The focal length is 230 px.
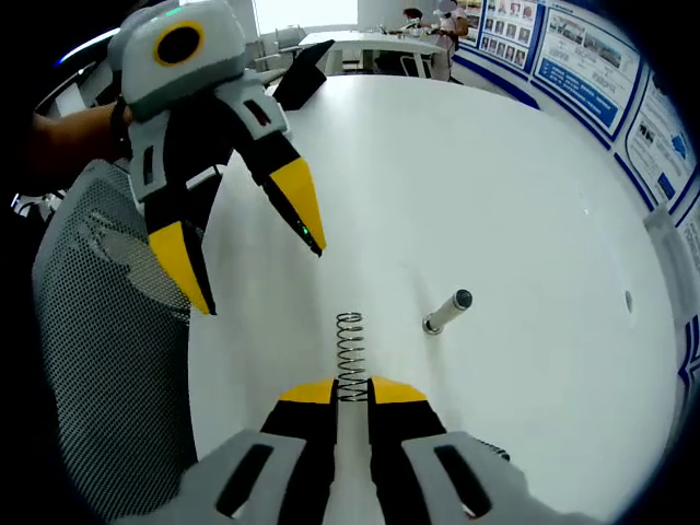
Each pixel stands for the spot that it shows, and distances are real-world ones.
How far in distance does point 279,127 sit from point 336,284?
12.3cm

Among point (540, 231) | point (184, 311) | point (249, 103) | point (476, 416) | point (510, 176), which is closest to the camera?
point (249, 103)

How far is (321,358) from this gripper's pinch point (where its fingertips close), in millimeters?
43

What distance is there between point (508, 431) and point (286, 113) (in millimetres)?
530

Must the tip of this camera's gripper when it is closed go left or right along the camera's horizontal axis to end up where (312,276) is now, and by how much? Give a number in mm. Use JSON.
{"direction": "left", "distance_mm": 38}

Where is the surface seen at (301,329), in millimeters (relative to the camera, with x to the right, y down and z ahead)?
(-40, 45, 167)

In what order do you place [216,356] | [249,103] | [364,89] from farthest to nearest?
[364,89] > [216,356] > [249,103]

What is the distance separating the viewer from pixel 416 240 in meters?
0.203

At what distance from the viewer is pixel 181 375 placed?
160 mm

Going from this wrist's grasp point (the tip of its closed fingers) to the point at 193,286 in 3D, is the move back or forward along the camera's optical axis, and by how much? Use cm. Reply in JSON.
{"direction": "back", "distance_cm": 3.9}

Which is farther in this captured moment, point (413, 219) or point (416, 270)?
point (413, 219)

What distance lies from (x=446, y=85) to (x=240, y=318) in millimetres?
699

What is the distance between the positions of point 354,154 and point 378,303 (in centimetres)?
19.0

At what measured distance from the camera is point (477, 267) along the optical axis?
0.190 m

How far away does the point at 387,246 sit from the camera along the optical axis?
199 millimetres

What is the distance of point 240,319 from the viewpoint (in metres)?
0.170

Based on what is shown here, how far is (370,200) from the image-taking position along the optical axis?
0.224 meters

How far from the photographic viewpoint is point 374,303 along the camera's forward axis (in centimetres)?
17.7

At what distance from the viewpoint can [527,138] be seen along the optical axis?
0.331 metres

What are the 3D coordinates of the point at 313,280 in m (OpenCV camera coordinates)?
(-0.033, 0.008, 0.185)

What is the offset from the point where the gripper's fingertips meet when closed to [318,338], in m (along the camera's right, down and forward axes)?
(-0.030, -0.012, 0.039)

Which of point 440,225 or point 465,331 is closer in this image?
point 465,331

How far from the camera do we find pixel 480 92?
0.454m

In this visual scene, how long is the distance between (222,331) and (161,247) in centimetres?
10.6

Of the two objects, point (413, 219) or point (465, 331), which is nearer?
point (465, 331)

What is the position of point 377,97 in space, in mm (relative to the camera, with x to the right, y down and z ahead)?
(47, -339, 360)

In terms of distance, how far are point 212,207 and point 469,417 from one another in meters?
0.329
